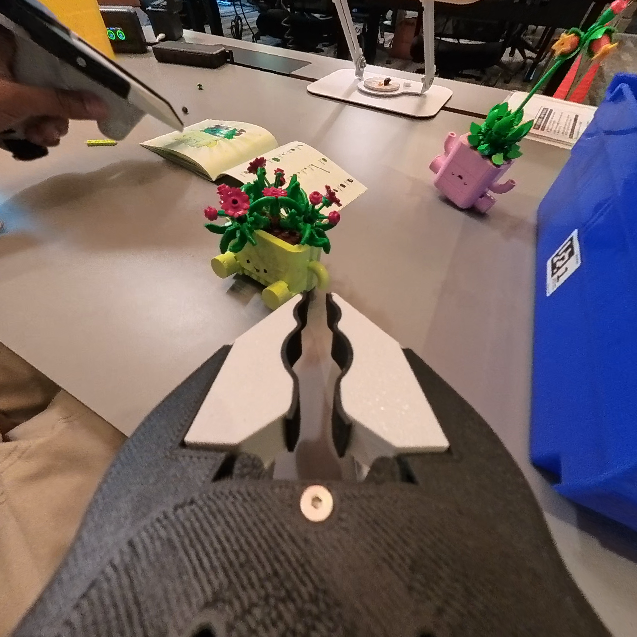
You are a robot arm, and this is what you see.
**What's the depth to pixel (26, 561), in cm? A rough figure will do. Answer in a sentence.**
Pixel (26, 561) lies at roughly 14 cm from the camera.

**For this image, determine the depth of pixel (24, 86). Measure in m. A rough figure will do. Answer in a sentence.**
Looking through the camera, pixel (24, 86) is about 0.22 m away.

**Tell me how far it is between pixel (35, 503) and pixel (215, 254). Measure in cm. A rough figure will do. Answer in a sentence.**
The actual distance between pixel (35, 503) and pixel (215, 254) is close to 19 cm.

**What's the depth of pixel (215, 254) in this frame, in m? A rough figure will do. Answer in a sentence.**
Pixel (215, 254) has a depth from the camera of 0.22 m.

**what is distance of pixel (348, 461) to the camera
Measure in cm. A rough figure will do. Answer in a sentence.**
Looking through the camera, pixel (348, 461) is about 14 cm away.

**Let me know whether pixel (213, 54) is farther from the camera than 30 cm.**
yes

